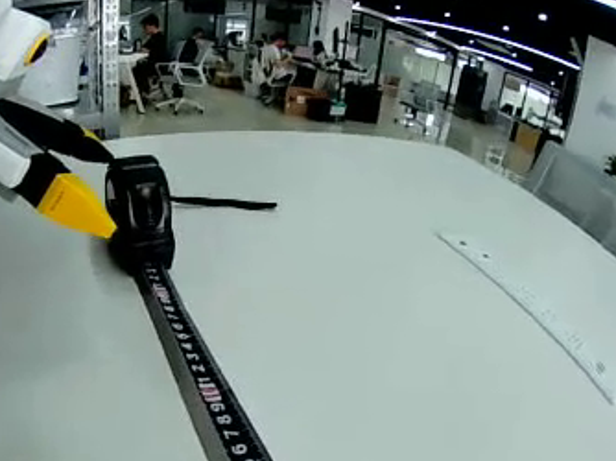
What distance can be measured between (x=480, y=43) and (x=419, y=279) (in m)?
7.294

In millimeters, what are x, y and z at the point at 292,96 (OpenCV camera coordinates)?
(-128, -1713, 4803)

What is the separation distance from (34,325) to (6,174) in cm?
11.6

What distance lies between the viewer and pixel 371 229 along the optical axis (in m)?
0.454

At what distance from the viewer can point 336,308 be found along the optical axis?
12.08 inches

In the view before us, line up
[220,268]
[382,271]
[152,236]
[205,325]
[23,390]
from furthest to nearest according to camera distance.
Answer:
[382,271]
[220,268]
[152,236]
[205,325]
[23,390]

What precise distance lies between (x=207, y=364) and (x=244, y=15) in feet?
22.102

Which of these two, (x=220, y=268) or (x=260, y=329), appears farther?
(x=220, y=268)

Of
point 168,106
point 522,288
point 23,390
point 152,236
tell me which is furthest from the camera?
point 168,106

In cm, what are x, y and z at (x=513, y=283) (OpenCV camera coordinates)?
(25.4, 4.8, 42.8)

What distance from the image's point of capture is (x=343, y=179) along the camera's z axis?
1.944 ft

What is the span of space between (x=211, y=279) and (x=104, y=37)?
3.088 feet

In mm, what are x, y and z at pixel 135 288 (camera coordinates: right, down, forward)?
(-132, 43, 278)

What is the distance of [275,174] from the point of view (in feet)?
1.829

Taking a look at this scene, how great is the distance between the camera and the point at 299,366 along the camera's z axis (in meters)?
0.244

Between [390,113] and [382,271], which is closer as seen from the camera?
[382,271]

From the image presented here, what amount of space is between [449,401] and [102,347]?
241 millimetres

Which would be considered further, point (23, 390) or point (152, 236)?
point (152, 236)

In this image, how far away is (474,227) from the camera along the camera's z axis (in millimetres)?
549

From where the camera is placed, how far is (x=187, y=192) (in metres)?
0.453

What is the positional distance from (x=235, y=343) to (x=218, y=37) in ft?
21.546

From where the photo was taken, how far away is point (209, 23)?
18.632 ft

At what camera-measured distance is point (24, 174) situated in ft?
0.572
